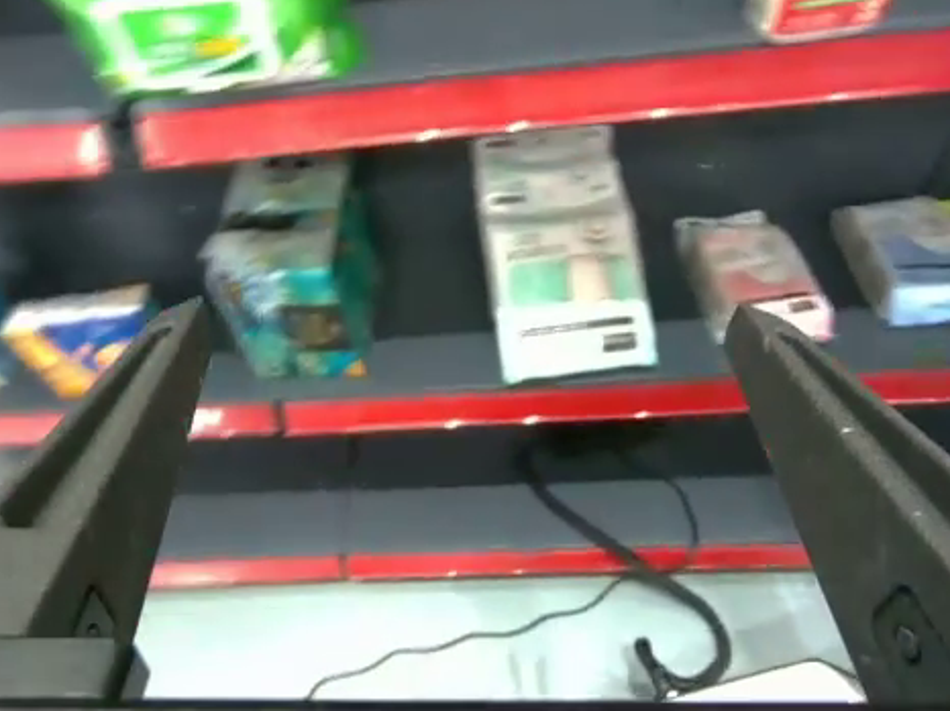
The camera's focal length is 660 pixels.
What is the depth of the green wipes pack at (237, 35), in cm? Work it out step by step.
Real size ≈ 19.3 cm
Opposite edges: (80, 35), (351, 35)
Apparent size = 351 - 80 = 271 px
Depth = focal length × real size / apparent size = 660 × 19.3 / 271 = 47.0 cm
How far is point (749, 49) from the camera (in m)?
0.457
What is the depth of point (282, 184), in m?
0.761
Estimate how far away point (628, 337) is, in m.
0.760
